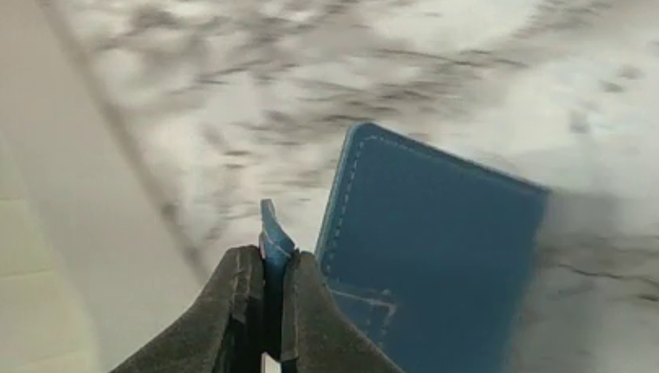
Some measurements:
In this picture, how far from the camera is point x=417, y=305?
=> 0.202 m
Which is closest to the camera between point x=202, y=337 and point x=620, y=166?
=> Point x=202, y=337
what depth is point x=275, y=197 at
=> 0.334 m
